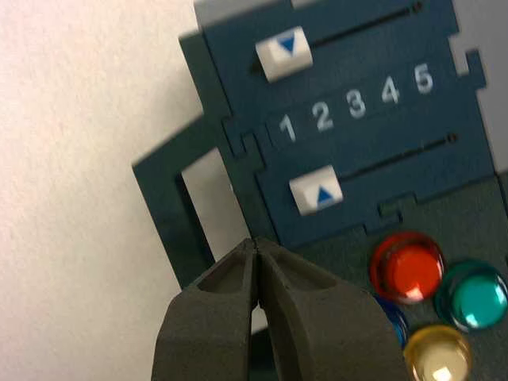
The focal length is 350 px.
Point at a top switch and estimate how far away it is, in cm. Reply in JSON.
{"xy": [283, 51], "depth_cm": 12.6}
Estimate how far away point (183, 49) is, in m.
0.138
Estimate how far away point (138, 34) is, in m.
0.215
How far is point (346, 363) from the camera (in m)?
0.069
